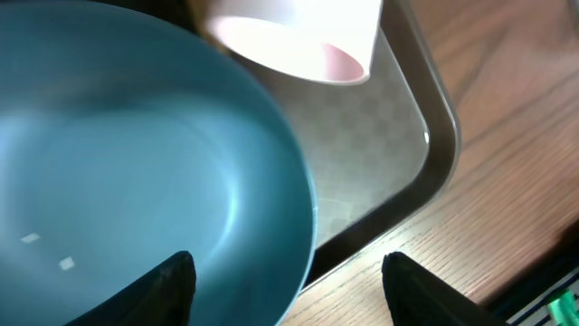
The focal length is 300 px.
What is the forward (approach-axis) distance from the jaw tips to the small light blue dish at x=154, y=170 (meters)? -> 0.086 metres
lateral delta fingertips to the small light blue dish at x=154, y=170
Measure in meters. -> Left: 0.083 metres
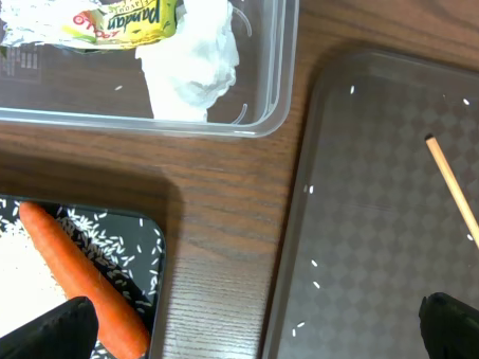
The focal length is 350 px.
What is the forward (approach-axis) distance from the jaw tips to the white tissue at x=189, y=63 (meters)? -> 0.192 metres
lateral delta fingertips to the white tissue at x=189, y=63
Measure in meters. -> Left: 0.050 metres
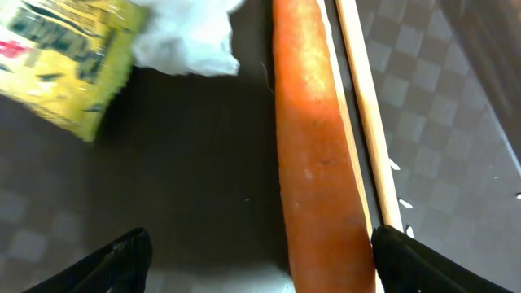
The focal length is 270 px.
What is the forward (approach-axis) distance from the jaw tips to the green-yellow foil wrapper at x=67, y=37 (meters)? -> 0.042 metres
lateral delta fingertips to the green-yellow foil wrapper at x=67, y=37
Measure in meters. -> Left: 0.077 metres
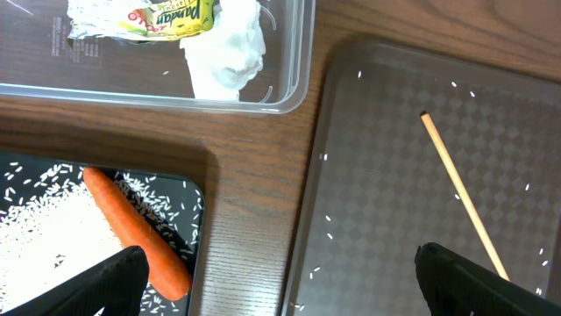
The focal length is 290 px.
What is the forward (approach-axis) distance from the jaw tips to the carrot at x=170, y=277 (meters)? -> 0.104 metres
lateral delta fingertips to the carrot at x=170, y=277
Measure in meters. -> Left: 0.097 metres
